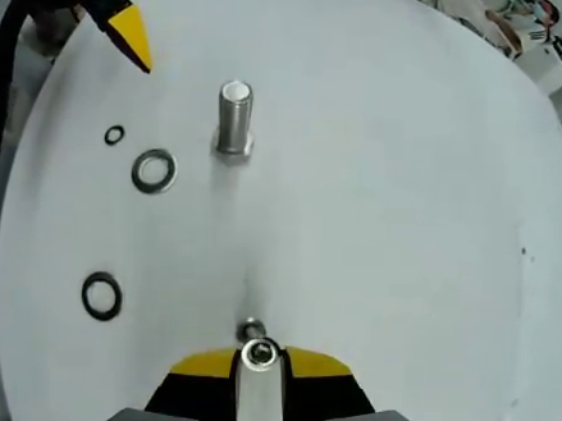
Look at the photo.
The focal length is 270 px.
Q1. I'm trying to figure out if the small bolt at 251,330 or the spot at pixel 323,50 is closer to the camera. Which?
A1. Looks like the small bolt at 251,330.

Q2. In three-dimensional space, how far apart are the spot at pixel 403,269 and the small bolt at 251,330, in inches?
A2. It comes to 5.1 in.

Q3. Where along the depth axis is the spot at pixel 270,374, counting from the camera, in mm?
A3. Depth: 163 mm.

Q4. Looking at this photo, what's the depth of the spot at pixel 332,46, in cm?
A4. Roughly 25.6 cm.

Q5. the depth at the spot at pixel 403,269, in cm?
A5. 20.3 cm from the camera.

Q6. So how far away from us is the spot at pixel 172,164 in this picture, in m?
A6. The spot at pixel 172,164 sits about 0.187 m away.

